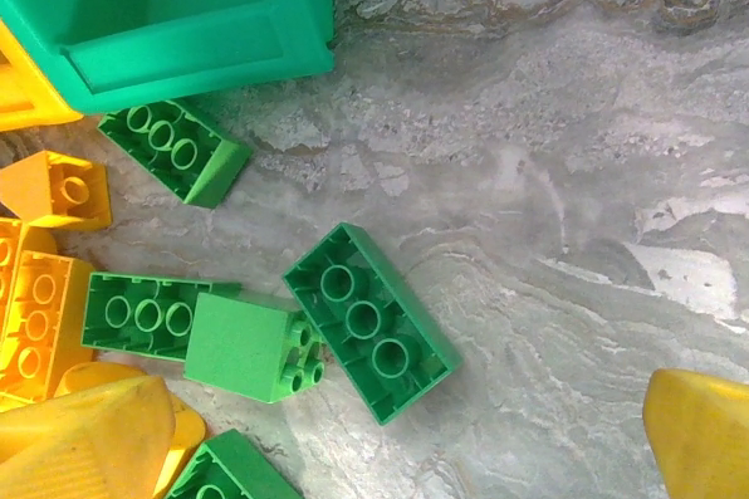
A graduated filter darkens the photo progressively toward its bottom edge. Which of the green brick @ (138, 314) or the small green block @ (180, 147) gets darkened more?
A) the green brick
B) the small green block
A
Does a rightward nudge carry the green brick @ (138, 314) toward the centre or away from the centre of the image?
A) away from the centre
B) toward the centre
B
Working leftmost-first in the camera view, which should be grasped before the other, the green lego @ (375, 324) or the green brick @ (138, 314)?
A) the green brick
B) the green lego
A
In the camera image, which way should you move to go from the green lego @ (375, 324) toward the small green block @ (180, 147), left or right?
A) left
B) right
A
